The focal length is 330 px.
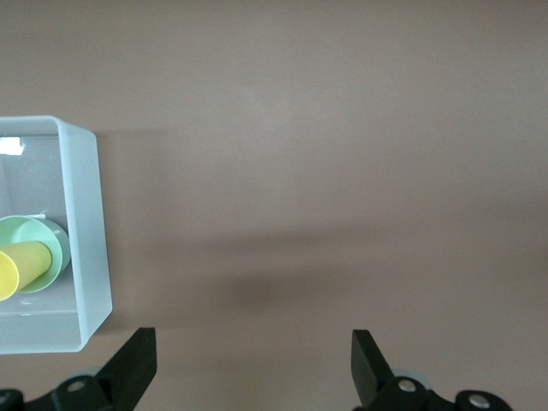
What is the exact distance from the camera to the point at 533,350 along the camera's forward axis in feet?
1.94

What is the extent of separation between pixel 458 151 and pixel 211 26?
431mm

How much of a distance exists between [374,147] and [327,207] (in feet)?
0.40

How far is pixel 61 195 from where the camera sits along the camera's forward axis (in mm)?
532

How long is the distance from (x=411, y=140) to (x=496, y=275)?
0.28 meters

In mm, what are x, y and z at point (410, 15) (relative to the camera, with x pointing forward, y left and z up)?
(494, -201, 290)

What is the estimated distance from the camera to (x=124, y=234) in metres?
0.54

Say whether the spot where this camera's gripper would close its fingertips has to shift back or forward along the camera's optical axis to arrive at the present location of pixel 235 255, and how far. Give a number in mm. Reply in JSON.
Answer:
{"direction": "forward", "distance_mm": 388}

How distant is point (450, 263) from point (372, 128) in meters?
0.27

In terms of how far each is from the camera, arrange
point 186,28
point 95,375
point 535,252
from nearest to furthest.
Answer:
point 95,375
point 186,28
point 535,252

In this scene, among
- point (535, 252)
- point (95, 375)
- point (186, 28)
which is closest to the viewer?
point (95, 375)

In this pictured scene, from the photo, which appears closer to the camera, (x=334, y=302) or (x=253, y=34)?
(x=253, y=34)

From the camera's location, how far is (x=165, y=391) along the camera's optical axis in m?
0.59

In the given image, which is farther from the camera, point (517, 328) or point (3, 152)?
point (517, 328)

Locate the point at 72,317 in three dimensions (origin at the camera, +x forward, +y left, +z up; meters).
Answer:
(0.549, 0.341, -0.180)

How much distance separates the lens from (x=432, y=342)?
0.58m

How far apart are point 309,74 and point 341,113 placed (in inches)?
3.00

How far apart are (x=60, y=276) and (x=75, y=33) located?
384 millimetres

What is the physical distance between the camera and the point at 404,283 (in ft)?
1.86

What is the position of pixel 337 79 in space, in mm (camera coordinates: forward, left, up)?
(508, -94, 200)

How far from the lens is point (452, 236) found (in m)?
0.55

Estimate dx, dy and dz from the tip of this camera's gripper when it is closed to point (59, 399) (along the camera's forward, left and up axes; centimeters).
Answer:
(-6.6, 5.4, 0.6)

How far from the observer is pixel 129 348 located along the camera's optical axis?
0.13m

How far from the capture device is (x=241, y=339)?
57.7cm

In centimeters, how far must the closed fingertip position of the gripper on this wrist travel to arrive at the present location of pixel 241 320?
43.0

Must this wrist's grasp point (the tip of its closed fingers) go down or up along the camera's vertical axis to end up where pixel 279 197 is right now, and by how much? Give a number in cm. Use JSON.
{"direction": "up", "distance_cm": 8.1}

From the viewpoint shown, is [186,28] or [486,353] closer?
[186,28]
